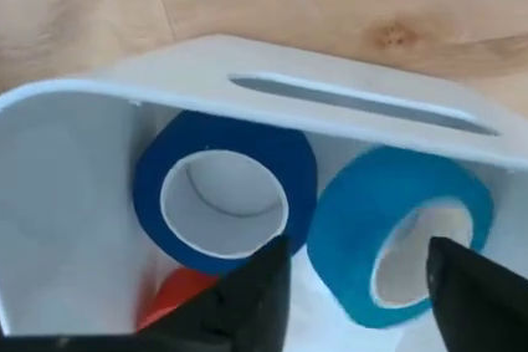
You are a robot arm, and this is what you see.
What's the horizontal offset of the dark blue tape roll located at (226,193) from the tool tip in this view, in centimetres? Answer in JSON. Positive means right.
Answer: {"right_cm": -4.7}
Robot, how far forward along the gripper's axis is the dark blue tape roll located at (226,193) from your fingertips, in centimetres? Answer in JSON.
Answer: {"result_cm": 5.2}
